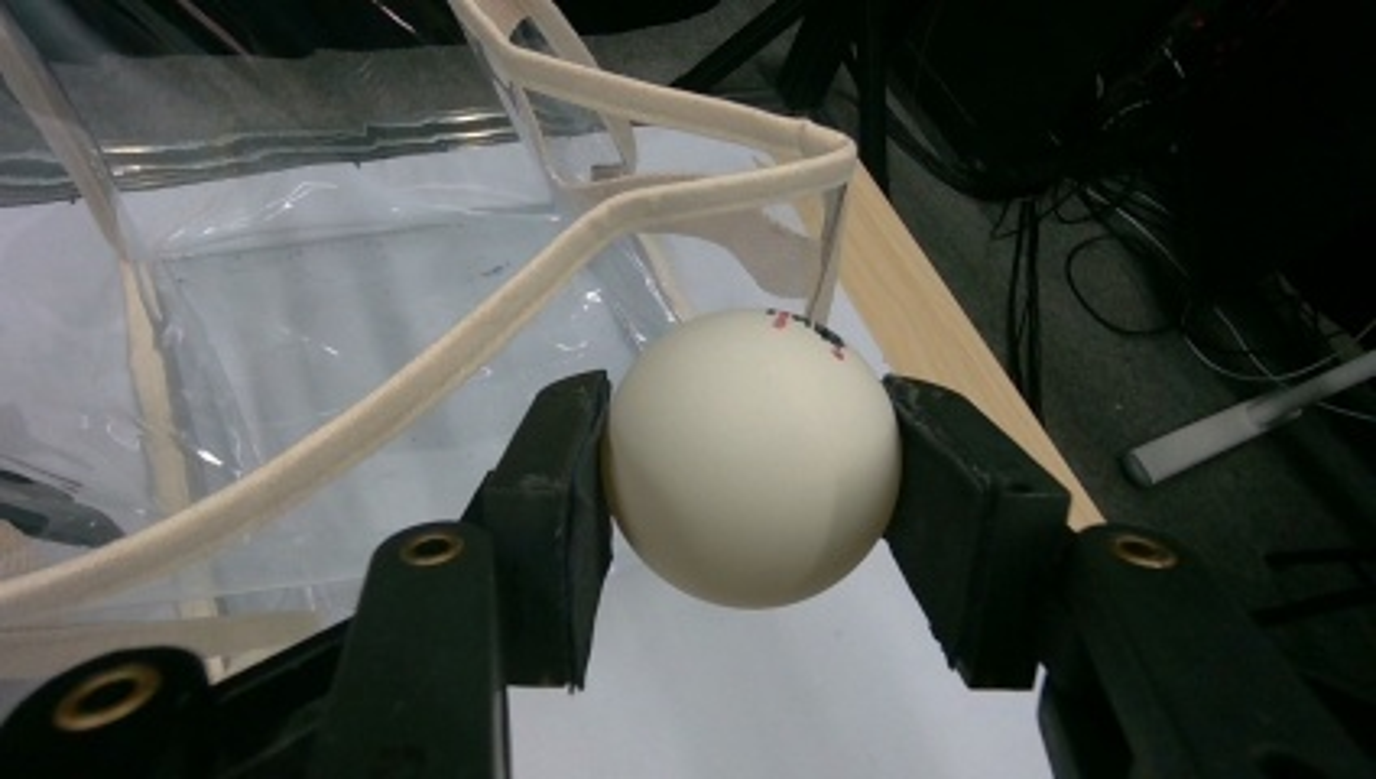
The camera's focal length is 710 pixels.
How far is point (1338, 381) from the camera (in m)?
1.203
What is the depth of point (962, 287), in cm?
136.9
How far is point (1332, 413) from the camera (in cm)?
140.0
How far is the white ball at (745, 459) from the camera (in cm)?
8.7
